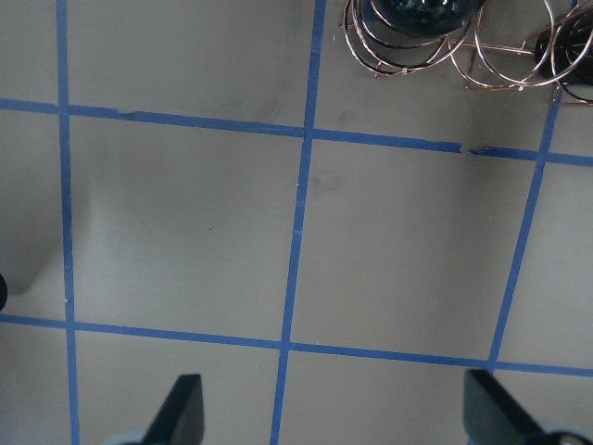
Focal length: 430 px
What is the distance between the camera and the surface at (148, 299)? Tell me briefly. Its depth is about 47.8 centimeters.
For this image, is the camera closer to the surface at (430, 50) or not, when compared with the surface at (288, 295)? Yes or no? yes
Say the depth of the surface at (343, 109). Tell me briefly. Maybe 42.4 centimeters.
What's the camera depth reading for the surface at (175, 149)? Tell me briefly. 43.6 centimeters or so.
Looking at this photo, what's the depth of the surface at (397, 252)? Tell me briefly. Somewhere near 46.1 centimeters.
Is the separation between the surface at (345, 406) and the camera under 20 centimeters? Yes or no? no
